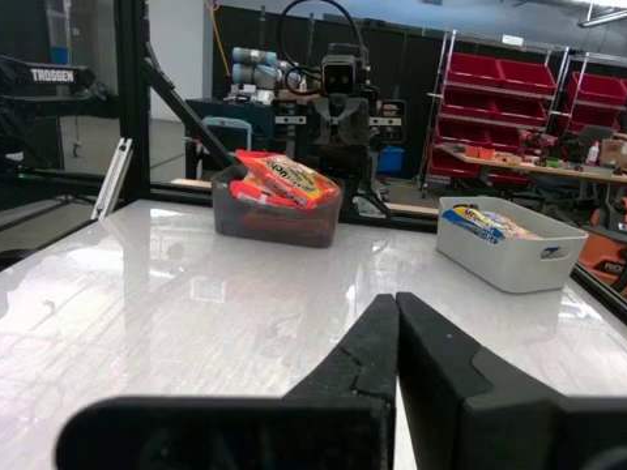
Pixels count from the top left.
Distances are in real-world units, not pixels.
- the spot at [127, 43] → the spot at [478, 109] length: 3.55 m.
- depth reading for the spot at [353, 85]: 0.57 m.
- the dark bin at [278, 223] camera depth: 0.61 m.
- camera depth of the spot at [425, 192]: 3.69 m.
